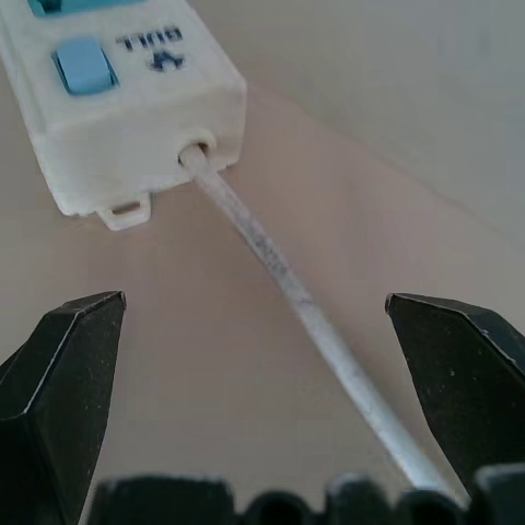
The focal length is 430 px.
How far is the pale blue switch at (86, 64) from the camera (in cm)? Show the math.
Actual span ≈ 1.4 cm
Edges: (60, 74), (105, 58)
Span in pixels = √((105 − 60)² + (74 − 58)²) = 48 px
Distance = focal length × actual span ÷ span in pixels = 430 × 1.4 ÷ 48 = 12.5 cm
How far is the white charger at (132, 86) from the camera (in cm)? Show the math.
Actual span ≈ 6.6 cm
Edges: (26, 124), (224, 54)
Span in pixels = √((224 − 26)² + (124 − 54)²) = 210 px
Distance = focal length × actual span ÷ span in pixels = 430 × 6.6 ÷ 210 = 13.5 cm
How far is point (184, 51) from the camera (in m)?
0.14
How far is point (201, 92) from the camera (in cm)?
13.1
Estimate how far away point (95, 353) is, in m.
0.08
